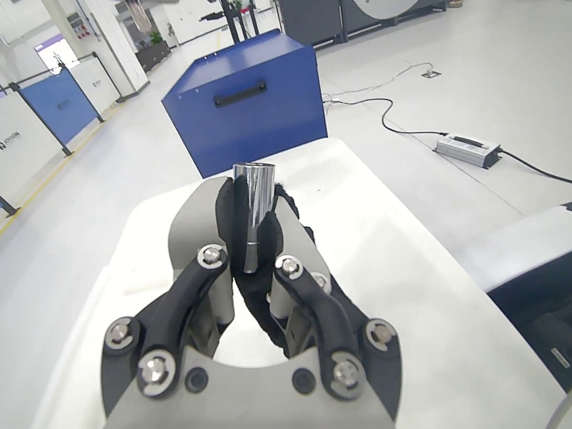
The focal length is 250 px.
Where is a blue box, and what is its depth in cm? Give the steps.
Pixel: (248, 100)
Opposite edges: (175, 125), (318, 77)
Size in pixels = sqrt((318 - 175)^2 + (125 - 77)^2) = 151 px
Real size: about 39.8 cm
Distance from the camera = focal length * real size / size in pixels = 250 * 39.8 / 151 = 65.9 cm
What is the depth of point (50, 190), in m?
2.953
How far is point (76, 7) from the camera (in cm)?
438.6
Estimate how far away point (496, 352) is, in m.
0.234
